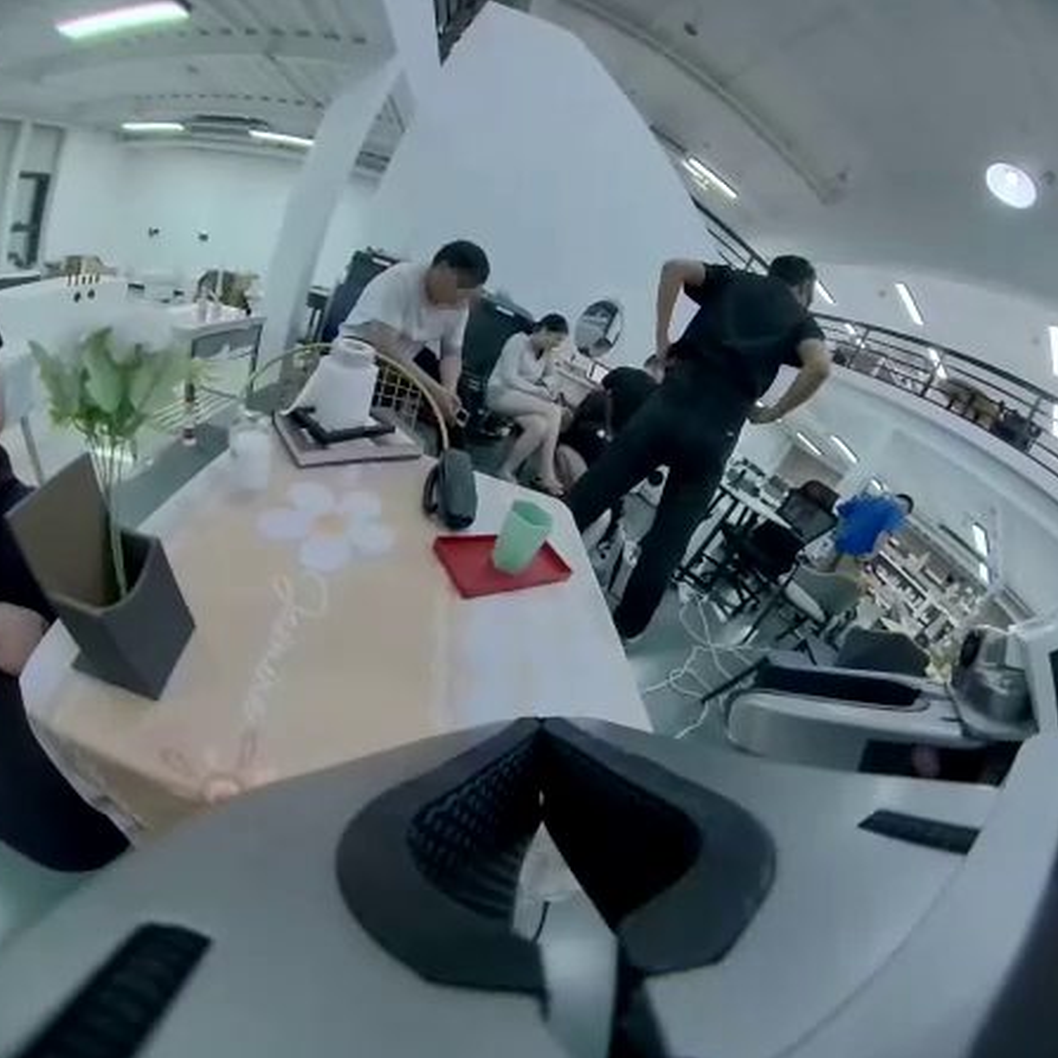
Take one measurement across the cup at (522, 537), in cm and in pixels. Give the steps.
Physical size ≈ 10.3 cm
Edge pixels: (509, 571), (536, 503)
Apparent size = √((536 - 509)² + (571 - 503)²) = 73 px
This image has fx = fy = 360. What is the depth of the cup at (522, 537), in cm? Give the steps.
Distance = focal length · physical size / apparent size = 360 · 10.3 / 73 = 50.8 cm
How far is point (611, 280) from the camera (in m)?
2.803
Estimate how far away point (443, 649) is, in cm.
35.7
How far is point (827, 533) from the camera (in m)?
2.384
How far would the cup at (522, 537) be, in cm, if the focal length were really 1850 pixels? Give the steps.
Distance = focal length · physical size / apparent size = 1850 · 10.3 / 73 = 261.0 cm
